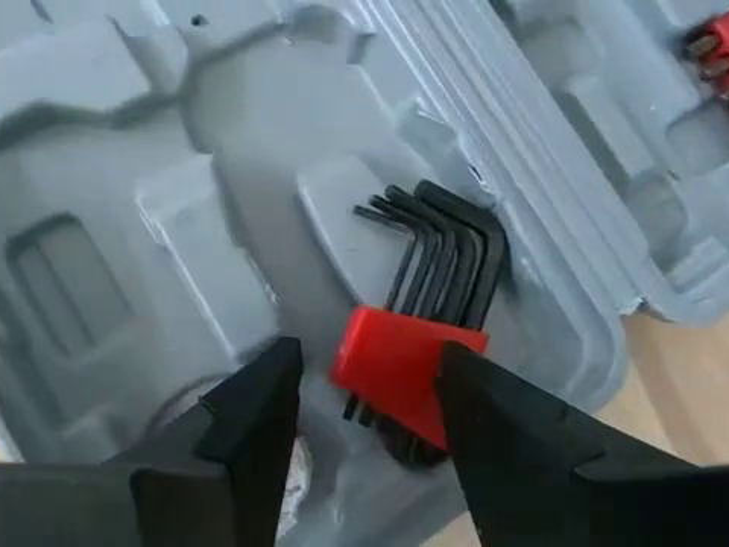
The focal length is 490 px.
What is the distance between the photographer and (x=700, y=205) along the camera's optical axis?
0.14m

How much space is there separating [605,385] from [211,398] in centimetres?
9.0

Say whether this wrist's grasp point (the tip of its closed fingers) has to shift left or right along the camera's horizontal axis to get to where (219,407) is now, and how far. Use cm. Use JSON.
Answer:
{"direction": "left", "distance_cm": 2.3}

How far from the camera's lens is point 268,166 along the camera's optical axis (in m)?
0.12

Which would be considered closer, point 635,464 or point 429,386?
point 635,464

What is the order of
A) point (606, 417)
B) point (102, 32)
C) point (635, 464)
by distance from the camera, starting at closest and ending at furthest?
point (635, 464), point (102, 32), point (606, 417)

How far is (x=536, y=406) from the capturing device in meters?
0.07

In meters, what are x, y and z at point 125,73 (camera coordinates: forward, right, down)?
(0.107, -0.054, -0.045)

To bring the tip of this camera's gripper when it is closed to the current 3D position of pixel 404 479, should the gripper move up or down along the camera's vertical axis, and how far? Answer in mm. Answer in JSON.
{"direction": "down", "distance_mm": 28}

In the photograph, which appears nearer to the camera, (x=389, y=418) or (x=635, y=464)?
(x=635, y=464)

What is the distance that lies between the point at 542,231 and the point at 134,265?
9.4 centimetres

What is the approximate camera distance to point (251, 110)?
0.12m

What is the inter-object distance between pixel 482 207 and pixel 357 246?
3.2 cm

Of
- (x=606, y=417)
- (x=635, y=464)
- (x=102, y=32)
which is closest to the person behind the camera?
(x=635, y=464)

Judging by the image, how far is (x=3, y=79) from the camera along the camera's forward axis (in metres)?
0.10

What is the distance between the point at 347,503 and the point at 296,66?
0.349 feet

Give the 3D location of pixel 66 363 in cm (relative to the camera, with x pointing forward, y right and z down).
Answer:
(10.1, -6.5, 2.0)

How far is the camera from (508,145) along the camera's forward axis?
11.9 cm

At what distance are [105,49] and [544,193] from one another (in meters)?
0.11

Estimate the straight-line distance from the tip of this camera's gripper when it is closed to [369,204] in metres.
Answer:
0.04

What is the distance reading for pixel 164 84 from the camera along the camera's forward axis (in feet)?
0.37

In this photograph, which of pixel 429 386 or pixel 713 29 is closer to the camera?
pixel 429 386

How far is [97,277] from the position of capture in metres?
0.11

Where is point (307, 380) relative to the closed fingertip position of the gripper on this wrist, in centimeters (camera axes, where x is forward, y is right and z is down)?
(0.2, -1.5, 0.5)

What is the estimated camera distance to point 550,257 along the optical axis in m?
0.12

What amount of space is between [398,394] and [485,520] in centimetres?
3.1

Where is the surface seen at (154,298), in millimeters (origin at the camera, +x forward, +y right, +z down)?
(107, -47, 6)
